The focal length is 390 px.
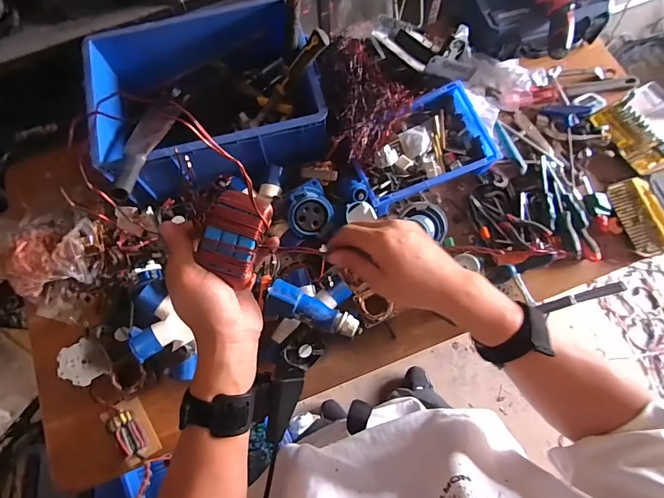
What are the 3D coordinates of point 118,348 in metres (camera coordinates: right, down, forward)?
(-0.443, 0.207, 0.808)

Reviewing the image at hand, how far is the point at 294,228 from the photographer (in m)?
0.838

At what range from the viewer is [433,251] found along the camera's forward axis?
1.222 ft

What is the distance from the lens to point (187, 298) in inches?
12.14

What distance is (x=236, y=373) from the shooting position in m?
0.328

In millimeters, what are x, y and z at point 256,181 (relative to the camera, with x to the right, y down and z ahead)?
(-177, -157, 926)

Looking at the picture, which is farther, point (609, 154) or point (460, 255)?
point (609, 154)

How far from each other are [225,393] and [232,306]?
72mm

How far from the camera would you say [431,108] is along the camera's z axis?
938 mm

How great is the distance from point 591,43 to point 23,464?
191.8 centimetres

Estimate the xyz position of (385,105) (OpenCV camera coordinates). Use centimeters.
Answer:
(11.7, -31.4, 87.8)

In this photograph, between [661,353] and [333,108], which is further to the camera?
[661,353]

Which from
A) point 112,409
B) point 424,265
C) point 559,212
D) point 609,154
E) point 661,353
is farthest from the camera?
point 661,353

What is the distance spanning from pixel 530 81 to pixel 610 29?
1.543 metres

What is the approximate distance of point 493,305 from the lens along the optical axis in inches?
14.28

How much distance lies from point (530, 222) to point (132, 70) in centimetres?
102.2

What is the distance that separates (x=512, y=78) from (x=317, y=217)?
65.6 cm

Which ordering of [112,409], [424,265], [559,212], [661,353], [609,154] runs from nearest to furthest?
[424,265], [112,409], [559,212], [609,154], [661,353]

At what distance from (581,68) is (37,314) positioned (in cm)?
147.7

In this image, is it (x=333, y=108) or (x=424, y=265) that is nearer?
(x=424, y=265)

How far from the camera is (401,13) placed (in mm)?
1532

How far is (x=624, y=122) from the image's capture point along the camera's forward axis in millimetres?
1002

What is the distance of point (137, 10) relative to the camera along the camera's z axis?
3.016 ft
